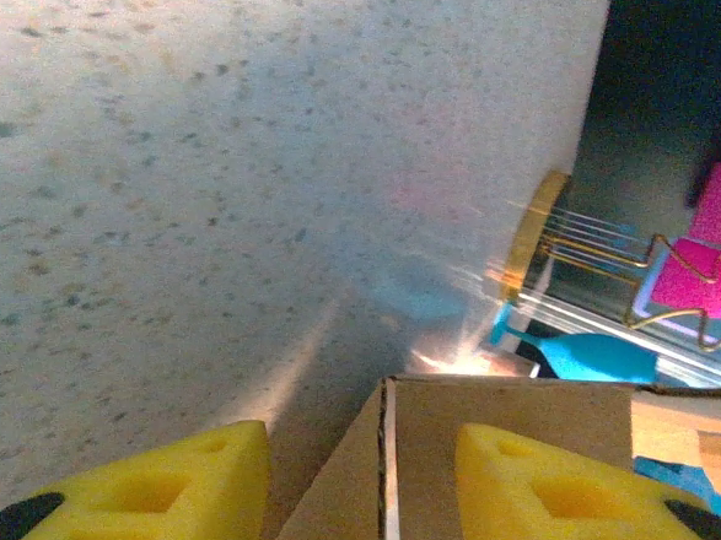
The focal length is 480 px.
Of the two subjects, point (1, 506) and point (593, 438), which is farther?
point (593, 438)

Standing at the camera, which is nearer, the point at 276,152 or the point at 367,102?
the point at 276,152

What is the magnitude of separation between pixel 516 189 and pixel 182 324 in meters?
0.34

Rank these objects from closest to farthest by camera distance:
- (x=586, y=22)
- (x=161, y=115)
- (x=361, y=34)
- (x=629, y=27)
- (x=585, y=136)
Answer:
(x=161, y=115)
(x=361, y=34)
(x=586, y=22)
(x=629, y=27)
(x=585, y=136)

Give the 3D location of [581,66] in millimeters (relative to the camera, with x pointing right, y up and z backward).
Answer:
(204, 188, -441)

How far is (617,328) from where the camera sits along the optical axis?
0.86 m

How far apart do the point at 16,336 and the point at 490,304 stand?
447 mm

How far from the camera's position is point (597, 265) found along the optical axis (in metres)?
0.76

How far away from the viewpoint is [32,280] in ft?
0.30

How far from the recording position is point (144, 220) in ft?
0.36

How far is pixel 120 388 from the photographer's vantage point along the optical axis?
0.12 metres

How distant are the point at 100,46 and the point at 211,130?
1.26 inches

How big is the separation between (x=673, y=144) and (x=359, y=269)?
0.48 m

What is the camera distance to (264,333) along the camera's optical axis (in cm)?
16.8

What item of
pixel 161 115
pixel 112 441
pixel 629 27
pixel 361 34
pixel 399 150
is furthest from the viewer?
pixel 629 27

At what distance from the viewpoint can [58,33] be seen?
8.1 cm

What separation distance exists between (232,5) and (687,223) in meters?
0.66

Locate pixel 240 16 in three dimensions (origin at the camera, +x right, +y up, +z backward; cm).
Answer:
(-2.8, 5.9, -11.1)

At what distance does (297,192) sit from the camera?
0.15 m

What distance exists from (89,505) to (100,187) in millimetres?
63

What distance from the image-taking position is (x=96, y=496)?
2.48 inches

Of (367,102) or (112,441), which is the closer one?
(112,441)

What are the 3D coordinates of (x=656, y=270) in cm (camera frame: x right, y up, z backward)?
(35.7, -0.1, -57.6)
